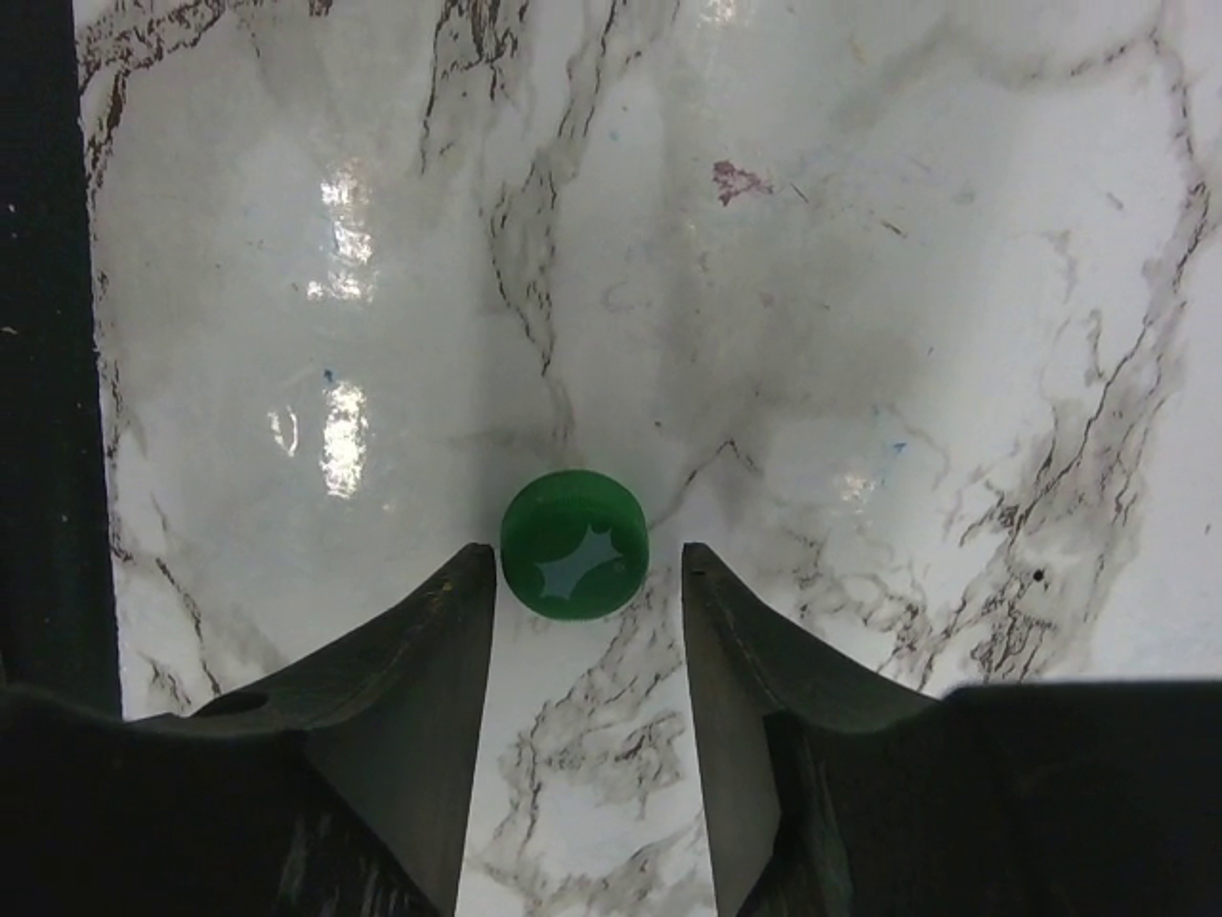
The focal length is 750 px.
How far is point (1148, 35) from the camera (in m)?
0.126
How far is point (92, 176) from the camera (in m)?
0.125
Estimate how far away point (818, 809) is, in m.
0.053
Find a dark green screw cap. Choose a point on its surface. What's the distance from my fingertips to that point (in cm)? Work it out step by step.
Where the fingertips would meet: pixel (585, 562), depth ≈ 14.9 cm
Dark green screw cap: pixel (575, 533), depth ≈ 14.2 cm
Ahead = object depth - fingertip depth = 14.2 - 14.9 = -0.7 cm
Right of the fingertips ≈ -0.2 cm
Down from the fingertips ≈ -0.6 cm
Distance = √(ahead² + right² + down²) = √((-0.7)² + (-0.2)² + (-0.6)²) = 0.9 cm
